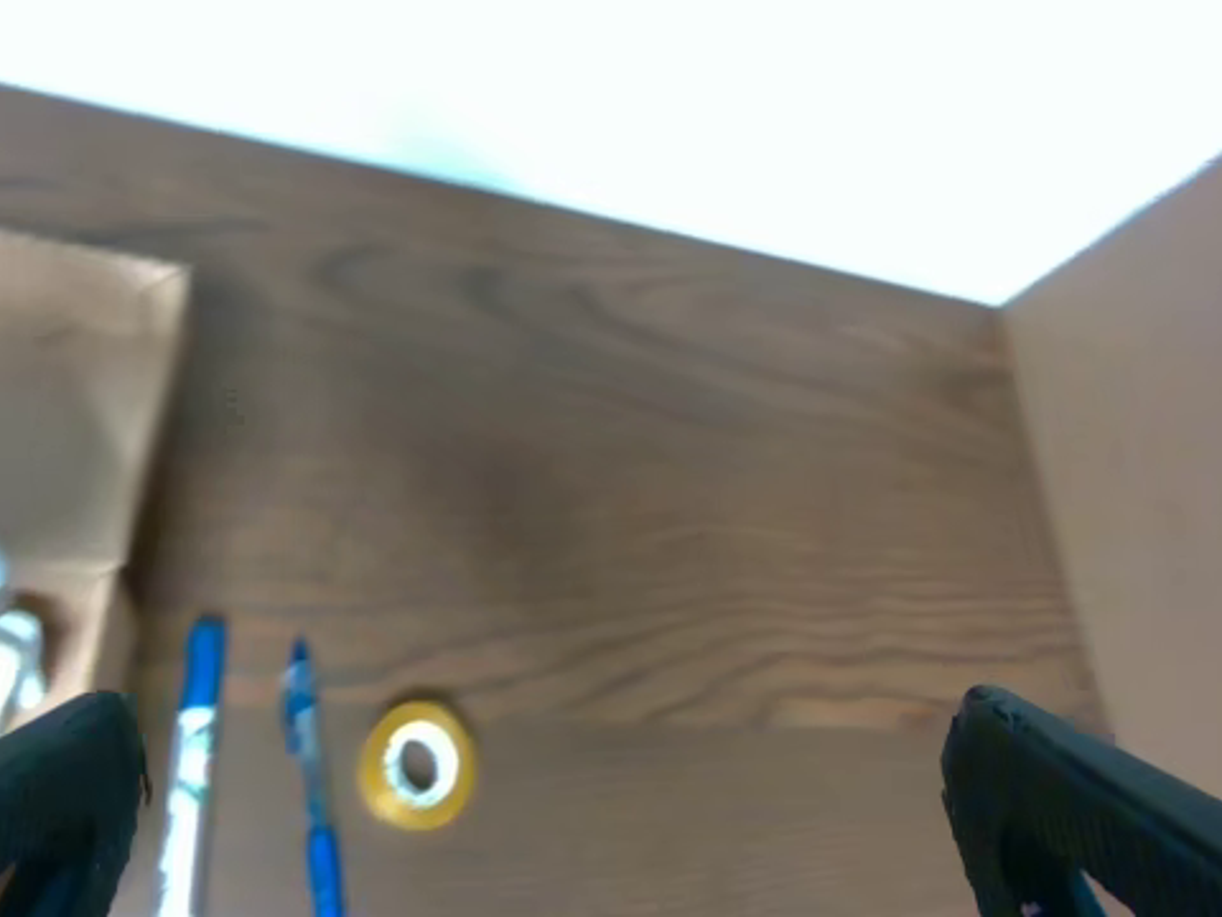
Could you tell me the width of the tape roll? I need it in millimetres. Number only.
55
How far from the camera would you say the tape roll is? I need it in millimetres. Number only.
389
